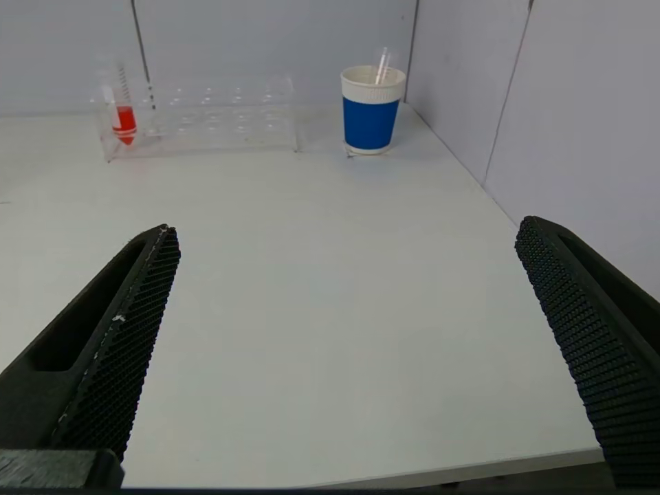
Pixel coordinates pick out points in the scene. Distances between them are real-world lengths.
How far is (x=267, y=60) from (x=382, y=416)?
56.1 cm

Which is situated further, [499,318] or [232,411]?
[499,318]

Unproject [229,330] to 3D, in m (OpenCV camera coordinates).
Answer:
(-0.073, 0.061, 0.324)

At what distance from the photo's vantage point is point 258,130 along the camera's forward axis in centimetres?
56.0

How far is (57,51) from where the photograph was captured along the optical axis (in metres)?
0.612

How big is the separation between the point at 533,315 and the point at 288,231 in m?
0.221

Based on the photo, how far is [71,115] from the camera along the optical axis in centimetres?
65.2

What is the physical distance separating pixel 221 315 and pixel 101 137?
12.60 inches

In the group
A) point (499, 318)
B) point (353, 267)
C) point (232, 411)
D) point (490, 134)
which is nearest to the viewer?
point (232, 411)

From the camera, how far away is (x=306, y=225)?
0.436 m

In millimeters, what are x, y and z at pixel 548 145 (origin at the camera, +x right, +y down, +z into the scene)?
(185, -86, 386)

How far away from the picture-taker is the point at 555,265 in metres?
0.108

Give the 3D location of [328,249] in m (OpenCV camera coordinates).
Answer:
(-0.001, 0.002, 0.407)

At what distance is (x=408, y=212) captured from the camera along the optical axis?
460mm

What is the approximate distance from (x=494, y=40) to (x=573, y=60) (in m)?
0.128

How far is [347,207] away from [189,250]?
0.164m

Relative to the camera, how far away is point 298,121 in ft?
2.122

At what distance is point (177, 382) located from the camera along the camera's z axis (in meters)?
0.286

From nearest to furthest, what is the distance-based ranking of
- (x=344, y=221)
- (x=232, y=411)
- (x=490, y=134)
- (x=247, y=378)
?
(x=232, y=411) → (x=247, y=378) → (x=344, y=221) → (x=490, y=134)

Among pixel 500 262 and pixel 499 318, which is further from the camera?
pixel 500 262

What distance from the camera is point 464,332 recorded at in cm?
33.1

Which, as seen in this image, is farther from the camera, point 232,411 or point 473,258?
point 473,258

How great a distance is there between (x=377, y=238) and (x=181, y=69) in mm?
432
